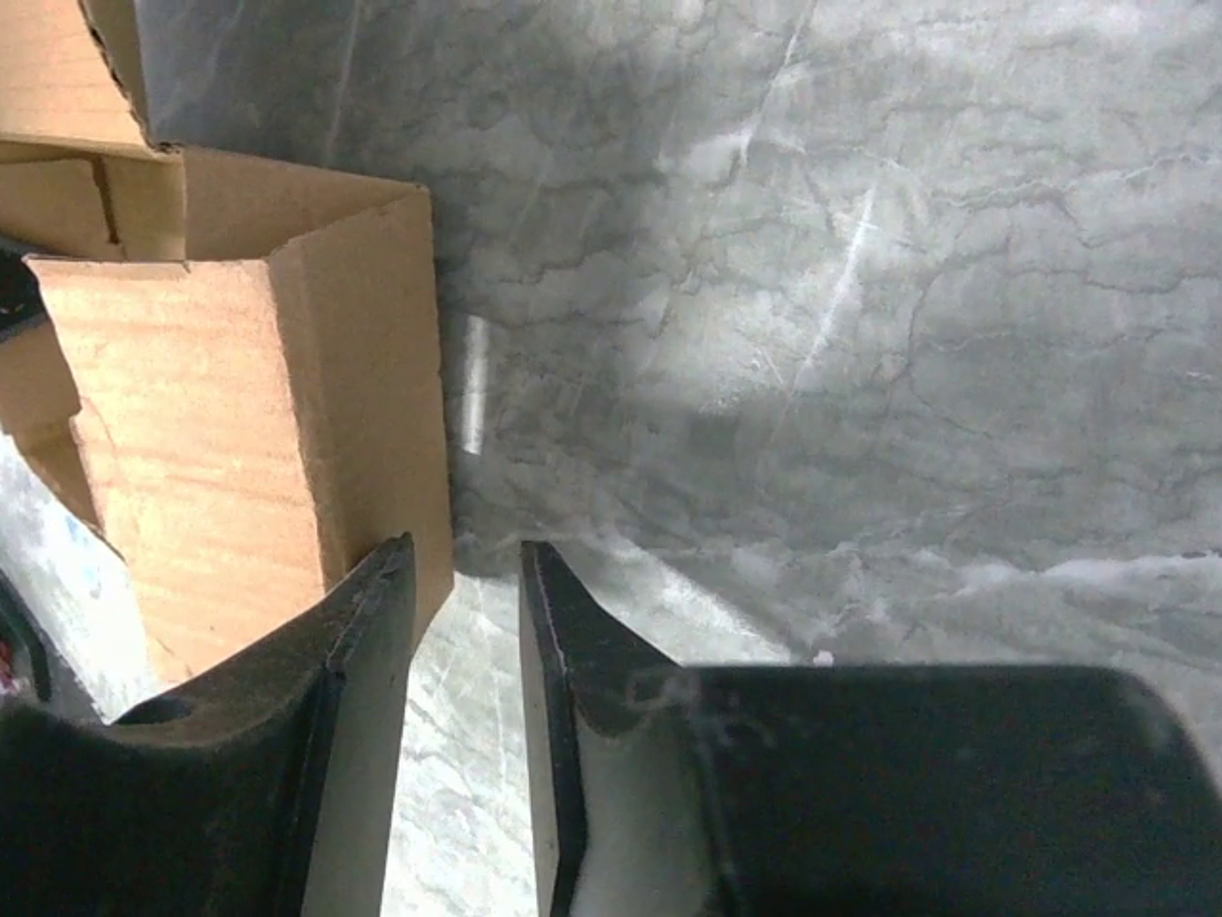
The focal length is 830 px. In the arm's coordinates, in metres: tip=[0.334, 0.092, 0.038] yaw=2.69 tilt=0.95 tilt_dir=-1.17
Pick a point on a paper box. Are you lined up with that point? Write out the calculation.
Paper box: at (218, 402)
Spot straight below the gripper: (572, 518)
Error right in the picture ≈ -0.026 m
Error up in the picture ≈ 0.030 m
Picture right, in the arm's axes = (cos(yaw), sin(yaw)) = (cos(2.69), sin(2.69)) = (-0.900, 0.436)
Picture up, in the arm's axes = (-sin(yaw), cos(yaw)) = (-0.436, -0.900)
Move = error right × picture right + error up × picture up = -0.026 × (-0.900, 0.436) + 0.030 × (-0.436, -0.900) = (0.010, -0.038) m
New position = tip + move = (0.334, 0.092) + (0.010, -0.038) = (0.344, 0.054) m
Distance to move = √(0.010² + (-0.038)²) = 0.039 m
Lined up (within 0.02 m)? 0.039 ≥ 0.02, so no
